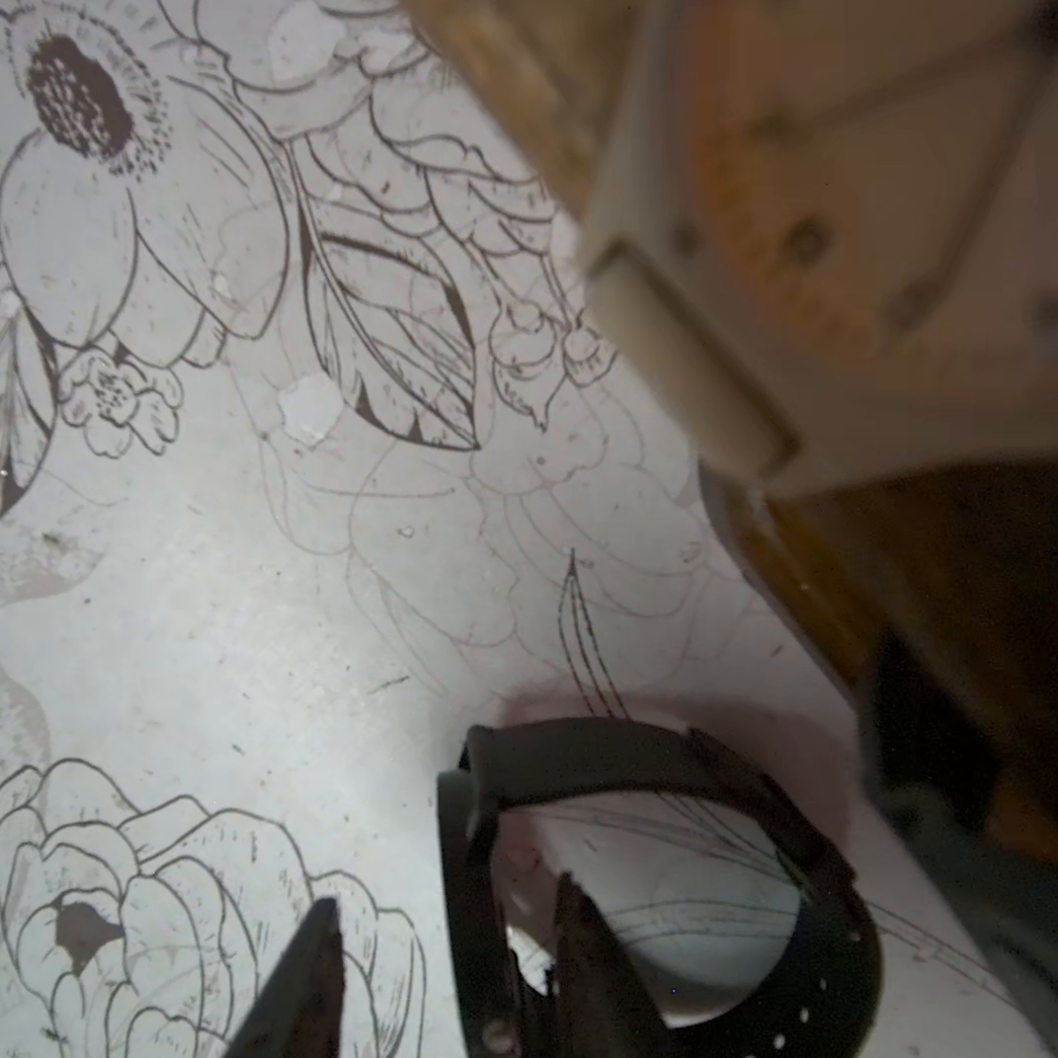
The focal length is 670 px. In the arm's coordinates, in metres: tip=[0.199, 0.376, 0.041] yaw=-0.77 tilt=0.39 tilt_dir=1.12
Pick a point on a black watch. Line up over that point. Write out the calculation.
Black watch: at (811, 1008)
Spot straight below the gripper: (453, 938)
Error right in the image ≈ 0.056 m
Error up in the image ≈ -0.016 m
Image right, in the arm's axes = (cos(yaw), sin(yaw)) = (cos(-0.77), sin(-0.77)) = (0.718, -0.696)
Image up, in the arm's axes = (-sin(yaw), cos(yaw)) = (0.696, 0.718)
Move = error right * image right + error up * image up = 0.056 * (0.718, -0.696) + (-0.016) * (0.696, 0.718) = (0.029, -0.050) m
New position = tip + move = (0.199, 0.376) + (0.029, -0.050) = (0.228, 0.326) m
Distance to move = sqrt(0.029^2 + (-0.050)^2) = 0.058 m
Lined up before the move (within 0.02 m)? 0.058 >= 0.02, so no
